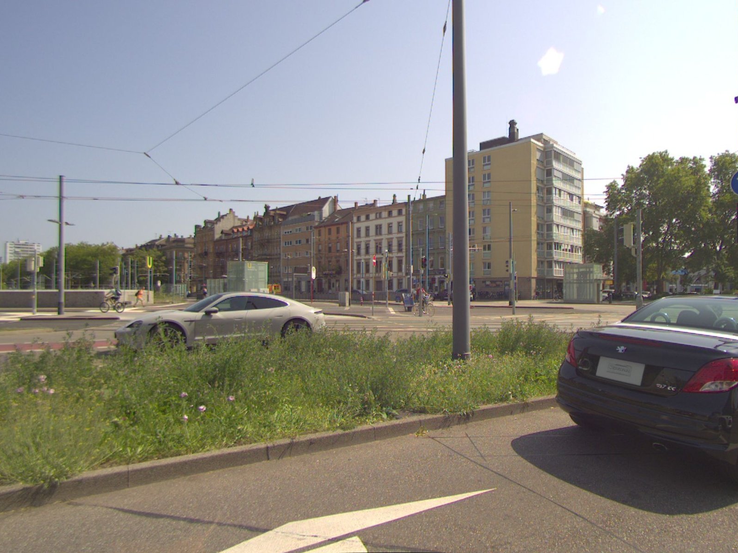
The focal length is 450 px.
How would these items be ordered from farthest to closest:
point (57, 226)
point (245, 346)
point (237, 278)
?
point (237, 278) → point (57, 226) → point (245, 346)

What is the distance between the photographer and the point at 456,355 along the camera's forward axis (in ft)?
23.2

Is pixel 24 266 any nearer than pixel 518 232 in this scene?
Yes

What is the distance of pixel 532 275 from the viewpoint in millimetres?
65841

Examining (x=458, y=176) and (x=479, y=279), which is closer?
(x=458, y=176)

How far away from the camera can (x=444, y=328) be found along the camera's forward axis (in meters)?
8.80

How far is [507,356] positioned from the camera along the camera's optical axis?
697 cm

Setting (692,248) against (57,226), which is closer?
(57,226)

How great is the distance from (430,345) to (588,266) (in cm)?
4684

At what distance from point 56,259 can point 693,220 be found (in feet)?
216

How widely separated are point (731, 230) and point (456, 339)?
65485mm

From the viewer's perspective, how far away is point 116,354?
229 inches

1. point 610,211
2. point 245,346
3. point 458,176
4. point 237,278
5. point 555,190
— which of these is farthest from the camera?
point 555,190

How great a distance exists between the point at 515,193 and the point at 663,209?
19497 millimetres

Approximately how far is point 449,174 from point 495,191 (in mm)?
65421

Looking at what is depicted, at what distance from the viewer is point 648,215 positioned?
58.6m

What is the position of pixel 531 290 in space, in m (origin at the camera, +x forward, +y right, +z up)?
(64.66, 23.68, -1.99)

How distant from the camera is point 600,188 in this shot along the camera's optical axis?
66.4 meters

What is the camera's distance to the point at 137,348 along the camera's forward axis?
5.46 meters

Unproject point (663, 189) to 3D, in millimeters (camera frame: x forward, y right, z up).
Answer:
(53822, 36442, 10300)

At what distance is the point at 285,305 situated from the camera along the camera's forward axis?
452 inches

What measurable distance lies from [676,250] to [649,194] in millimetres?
14825

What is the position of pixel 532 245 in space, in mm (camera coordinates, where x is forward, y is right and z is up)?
(65950, 24385, 4362)
